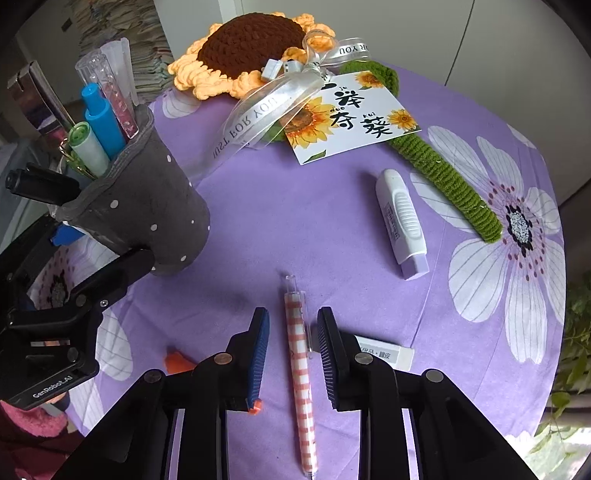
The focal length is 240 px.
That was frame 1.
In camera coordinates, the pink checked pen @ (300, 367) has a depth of 0.122 m.
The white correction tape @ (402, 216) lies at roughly 0.138 m from the camera.
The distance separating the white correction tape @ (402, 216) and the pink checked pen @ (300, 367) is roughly 0.110 m.
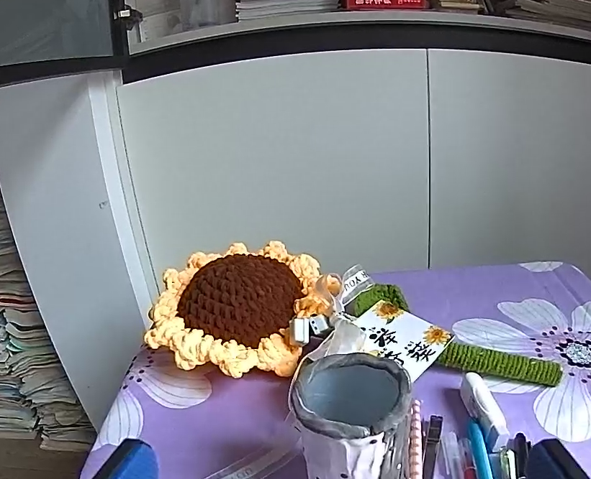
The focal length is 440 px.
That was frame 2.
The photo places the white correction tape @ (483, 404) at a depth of 0.304 m.
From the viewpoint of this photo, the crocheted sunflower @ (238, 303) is 0.415 m away.
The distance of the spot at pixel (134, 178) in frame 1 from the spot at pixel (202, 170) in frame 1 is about 0.112 m.
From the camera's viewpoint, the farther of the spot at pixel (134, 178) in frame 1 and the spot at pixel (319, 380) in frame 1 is the spot at pixel (319, 380) in frame 1.
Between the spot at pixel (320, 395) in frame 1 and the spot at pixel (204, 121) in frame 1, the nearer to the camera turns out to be the spot at pixel (320, 395) in frame 1.
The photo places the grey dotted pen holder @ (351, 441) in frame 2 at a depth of 0.211 m.
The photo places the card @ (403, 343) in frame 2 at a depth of 0.386 m.
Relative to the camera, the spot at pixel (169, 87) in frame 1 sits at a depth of 0.259 m.
